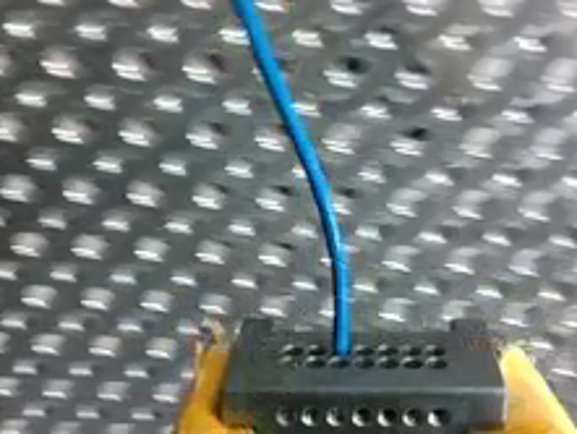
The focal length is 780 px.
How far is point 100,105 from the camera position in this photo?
0.824 ft

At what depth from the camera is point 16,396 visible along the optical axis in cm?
31.0

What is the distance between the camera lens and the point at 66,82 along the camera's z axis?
9.78 inches

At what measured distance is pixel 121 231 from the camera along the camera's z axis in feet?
0.891

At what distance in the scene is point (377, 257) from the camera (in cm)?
26.7

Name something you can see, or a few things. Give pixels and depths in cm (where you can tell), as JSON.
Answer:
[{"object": "grey connector", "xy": [361, 372], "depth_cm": 11.5}, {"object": "blue cable", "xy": [298, 129]}]

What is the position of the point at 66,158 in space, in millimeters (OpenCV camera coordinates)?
(-71, -19, 261)

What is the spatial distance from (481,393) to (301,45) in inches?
5.88

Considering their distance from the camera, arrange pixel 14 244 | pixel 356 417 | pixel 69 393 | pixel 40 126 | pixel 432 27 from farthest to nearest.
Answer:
pixel 69 393 → pixel 14 244 → pixel 40 126 → pixel 432 27 → pixel 356 417

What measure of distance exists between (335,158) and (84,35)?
8.2cm

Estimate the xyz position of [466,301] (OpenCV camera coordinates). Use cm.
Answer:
(6.3, 3.0, 27.3)

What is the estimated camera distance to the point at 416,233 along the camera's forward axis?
0.262m

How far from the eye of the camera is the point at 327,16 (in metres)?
0.230

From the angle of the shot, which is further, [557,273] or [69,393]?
[69,393]

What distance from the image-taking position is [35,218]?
0.273 metres

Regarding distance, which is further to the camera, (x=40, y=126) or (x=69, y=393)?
(x=69, y=393)

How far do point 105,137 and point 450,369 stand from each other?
0.171 metres

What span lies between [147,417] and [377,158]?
0.467ft
